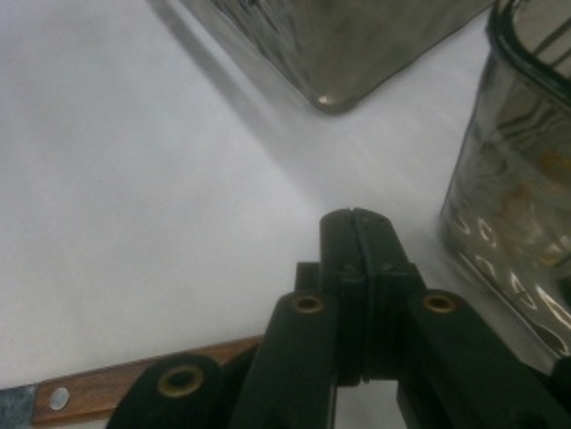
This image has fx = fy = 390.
[request] how far the spot at pixel x=193, y=81 from the knife handle at x=107, y=388
Measure in cm.
[reply] 12.1
[request] am i right that the knife handle at x=107, y=388 is further from camera than the spot at pixel x=193, y=81
[reply] No
[request] How far back from the lens is the spot at pixel x=450, y=92? Measure in cm.
[reply] 14.0
[request] Which is further into the scene, the spot at pixel x=72, y=256 or the spot at pixel x=63, y=67?
[reply] spot at pixel x=63, y=67
[request] Let me check the distance from the spot at pixel x=450, y=92 to the spot at pixel x=72, y=256. Measure in cm.
[reply] 15.2
[request] distance from the spot at pixel x=170, y=59 to the spot at pixel x=173, y=27? Measure in cm.
[reply] 2.0
